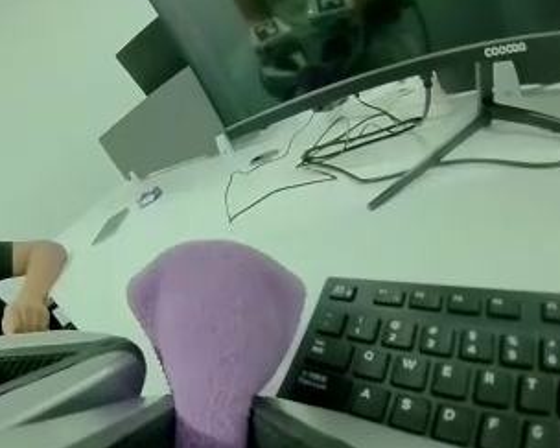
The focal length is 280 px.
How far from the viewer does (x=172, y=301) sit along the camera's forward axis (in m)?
0.102

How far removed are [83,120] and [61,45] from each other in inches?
25.27

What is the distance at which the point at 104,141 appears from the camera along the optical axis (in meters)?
1.038

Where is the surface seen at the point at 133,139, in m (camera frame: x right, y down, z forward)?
(-0.531, -0.335, 0.936)

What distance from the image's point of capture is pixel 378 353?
0.135 m

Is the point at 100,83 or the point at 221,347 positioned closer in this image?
the point at 221,347

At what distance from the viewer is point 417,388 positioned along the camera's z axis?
11.4 centimetres

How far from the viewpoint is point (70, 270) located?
55.4 cm

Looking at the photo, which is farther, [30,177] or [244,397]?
[30,177]

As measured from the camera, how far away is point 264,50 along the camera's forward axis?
273mm

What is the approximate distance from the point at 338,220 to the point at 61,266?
71.2cm

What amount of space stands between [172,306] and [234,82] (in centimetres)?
27.6

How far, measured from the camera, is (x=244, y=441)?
0.080 m

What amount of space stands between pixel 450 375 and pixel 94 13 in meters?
2.782

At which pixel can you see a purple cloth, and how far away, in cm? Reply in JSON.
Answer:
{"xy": [201, 406], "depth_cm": 8.1}

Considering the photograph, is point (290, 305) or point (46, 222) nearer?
point (290, 305)

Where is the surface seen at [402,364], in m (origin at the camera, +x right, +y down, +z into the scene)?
(0.063, 0.066, 0.126)

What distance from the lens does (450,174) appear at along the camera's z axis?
0.289m
